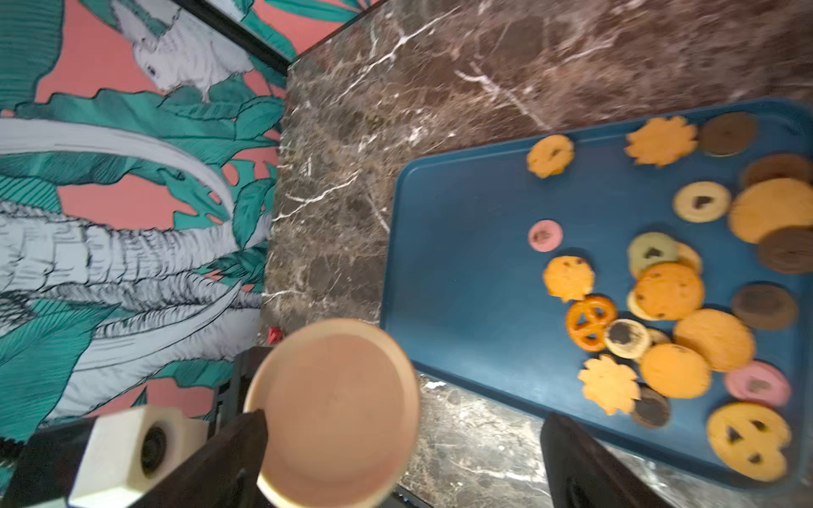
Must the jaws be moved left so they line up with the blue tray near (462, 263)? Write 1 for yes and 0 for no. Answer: 0
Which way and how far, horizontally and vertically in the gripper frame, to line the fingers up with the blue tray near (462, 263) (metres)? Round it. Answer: 0.07 m to the right and 0.07 m down
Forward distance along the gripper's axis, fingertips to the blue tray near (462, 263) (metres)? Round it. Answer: About 0.25 m
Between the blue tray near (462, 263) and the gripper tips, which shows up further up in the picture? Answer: The blue tray near (462, 263)
